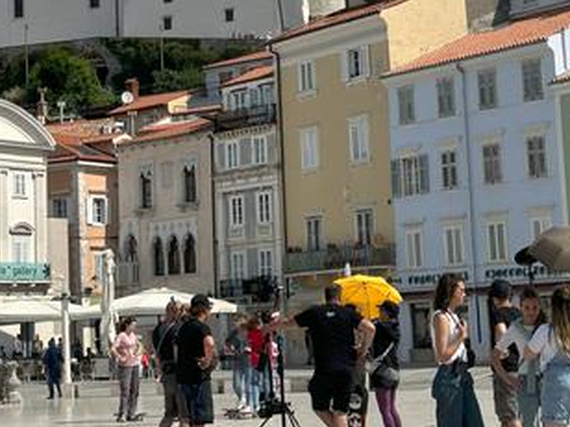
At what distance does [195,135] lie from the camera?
216 feet

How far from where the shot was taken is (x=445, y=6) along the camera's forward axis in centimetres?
6008

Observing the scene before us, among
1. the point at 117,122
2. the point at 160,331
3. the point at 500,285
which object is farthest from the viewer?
the point at 117,122

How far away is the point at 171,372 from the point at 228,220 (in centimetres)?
4776

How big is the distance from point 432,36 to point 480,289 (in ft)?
34.2

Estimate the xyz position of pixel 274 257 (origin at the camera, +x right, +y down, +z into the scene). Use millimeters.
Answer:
(-402, 1730, 63392)

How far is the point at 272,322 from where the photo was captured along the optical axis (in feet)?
55.5

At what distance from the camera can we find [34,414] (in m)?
29.9

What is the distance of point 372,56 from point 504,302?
149 ft

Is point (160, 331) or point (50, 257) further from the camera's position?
point (50, 257)

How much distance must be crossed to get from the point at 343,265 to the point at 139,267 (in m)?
11.7

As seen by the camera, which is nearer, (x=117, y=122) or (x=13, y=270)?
(x=13, y=270)

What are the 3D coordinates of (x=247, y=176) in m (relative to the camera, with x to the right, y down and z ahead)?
(-1.51, -1.47, 64.39)

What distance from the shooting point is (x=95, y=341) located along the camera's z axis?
66350mm

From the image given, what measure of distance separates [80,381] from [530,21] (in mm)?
21339

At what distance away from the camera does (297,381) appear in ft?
128

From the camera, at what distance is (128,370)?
85.2ft

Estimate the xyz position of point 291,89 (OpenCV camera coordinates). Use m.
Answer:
(0.26, -4.85, 63.08)

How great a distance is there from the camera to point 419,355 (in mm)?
56694

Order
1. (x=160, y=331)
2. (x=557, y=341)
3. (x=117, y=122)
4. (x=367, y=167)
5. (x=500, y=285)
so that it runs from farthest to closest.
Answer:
(x=117, y=122) → (x=367, y=167) → (x=160, y=331) → (x=500, y=285) → (x=557, y=341)

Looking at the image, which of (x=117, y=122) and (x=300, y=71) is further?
(x=117, y=122)

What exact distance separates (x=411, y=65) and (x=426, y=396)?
2541cm

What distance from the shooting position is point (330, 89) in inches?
2412
